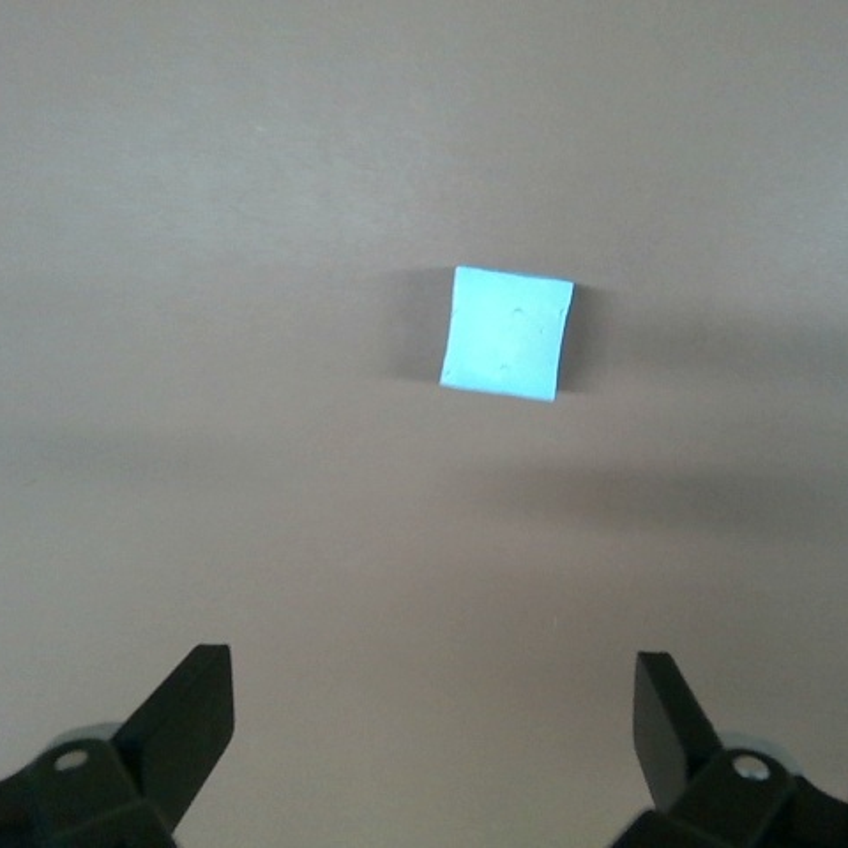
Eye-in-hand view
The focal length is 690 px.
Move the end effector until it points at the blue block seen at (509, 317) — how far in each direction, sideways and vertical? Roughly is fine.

right 3 centimeters and up 10 centimeters

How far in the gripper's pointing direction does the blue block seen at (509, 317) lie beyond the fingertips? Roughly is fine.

20 centimeters

